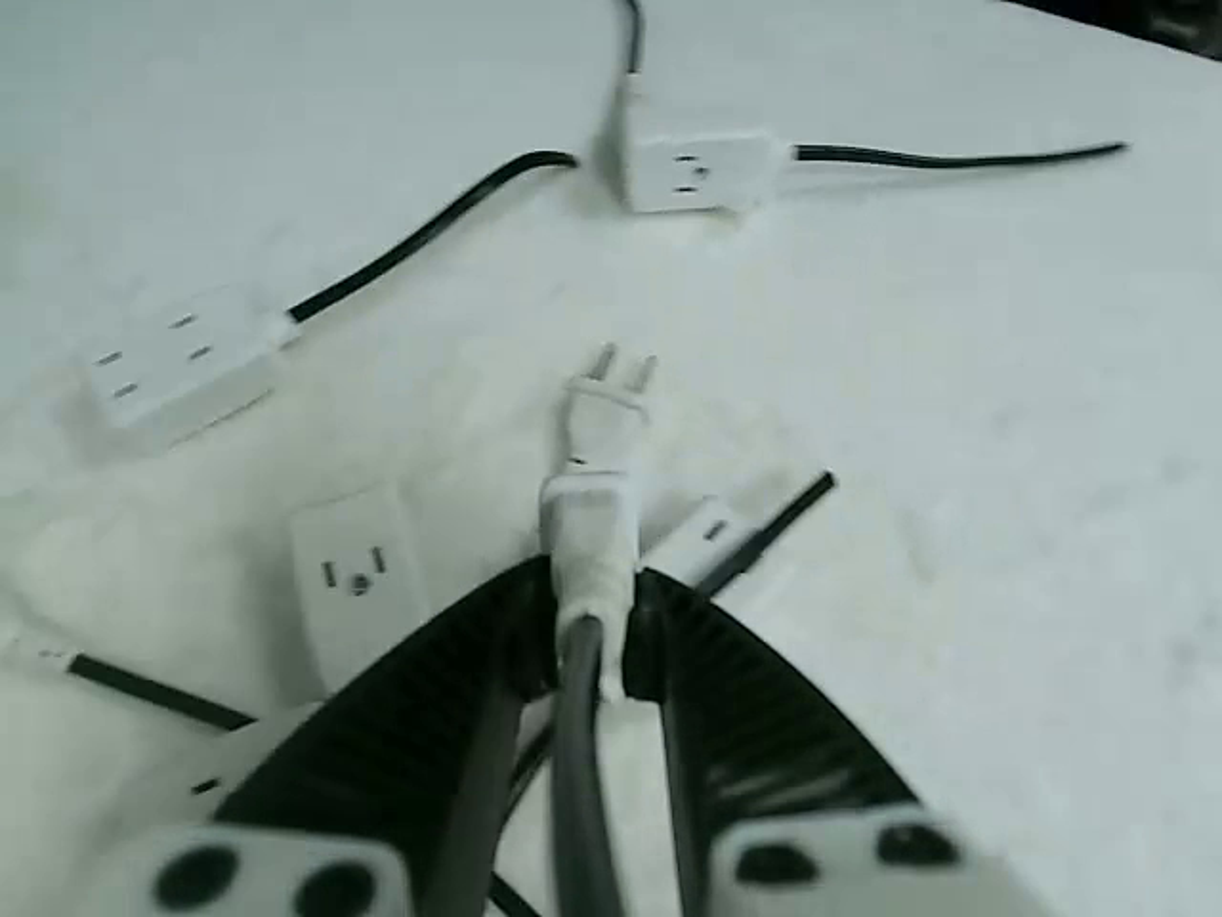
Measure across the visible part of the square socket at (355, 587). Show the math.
True span ≈ 2.8 cm
Opposite edges: (299, 601), (416, 573)
Span in pixels = √((416 - 299)² + (601 - 573)²) = 120 px
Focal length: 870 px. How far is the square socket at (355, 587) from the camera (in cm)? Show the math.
Distance = focal length × true span / span in pixels = 870 × 2.8 / 120 = 20.3 cm
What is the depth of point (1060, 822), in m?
0.20
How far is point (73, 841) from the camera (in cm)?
19.4
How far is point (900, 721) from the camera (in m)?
0.21
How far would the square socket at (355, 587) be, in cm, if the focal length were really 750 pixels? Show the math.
Distance = focal length × true span / span in pixels = 750 × 2.8 / 120 = 17.5 cm
